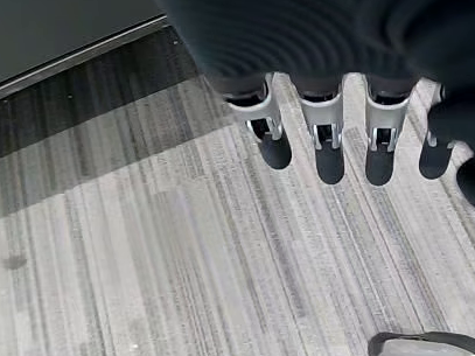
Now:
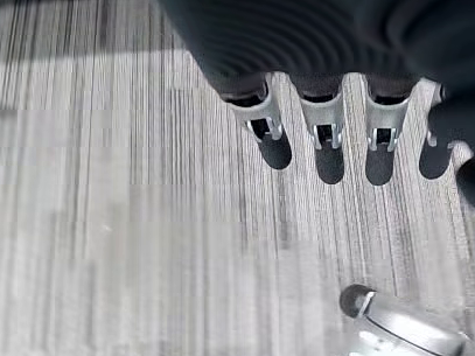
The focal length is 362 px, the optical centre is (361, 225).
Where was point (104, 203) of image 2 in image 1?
[125, 322]
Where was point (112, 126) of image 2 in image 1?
[113, 246]
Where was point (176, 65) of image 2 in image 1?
[155, 170]
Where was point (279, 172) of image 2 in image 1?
[277, 242]
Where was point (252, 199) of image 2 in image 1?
[259, 276]
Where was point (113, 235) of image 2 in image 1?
[141, 350]
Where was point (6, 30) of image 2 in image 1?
out of view
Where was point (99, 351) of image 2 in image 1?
out of view
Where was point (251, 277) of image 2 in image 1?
[279, 354]
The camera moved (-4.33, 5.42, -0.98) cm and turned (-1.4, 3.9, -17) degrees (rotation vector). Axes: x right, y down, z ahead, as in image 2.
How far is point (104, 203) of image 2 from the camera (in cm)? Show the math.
Same point in image 1: (125, 322)
Lens distortion: small
Corrected for the turn = (125, 322) rotated by (1.4, -3.9, 17) degrees = (71, 237)
Shift in y = 237 - 203 = 34 px
Pixels from centre = 237 - 225 = 12 px
Depth = (focal length * move down - pixels from centre * move ahead) / shift = (362 * 5.42 - 12 * (-0.98)) / 34 = (1962.04 - (-11.76)) / 34 = 1973.8 / 34 = 58.1 cm
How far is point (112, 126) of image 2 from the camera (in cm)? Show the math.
Same point in image 1: (113, 246)
Lens distortion: small
Corrected for the turn = (113, 246) rotated by (1.4, -3.9, 17) degrees = (81, 157)
Shift in x = 81 - 112 = -31 px
Pixels from centre = 81 - 361 = -280 px
Depth = (focal length * move right - pixels from centre * move ahead) / shift = (362 * (-4.33) - (-280) * (-0.98)) / (-31) = (-1567.46 - 274.4) / (-31) = -1841.86 / (-31) = 59.4 cm
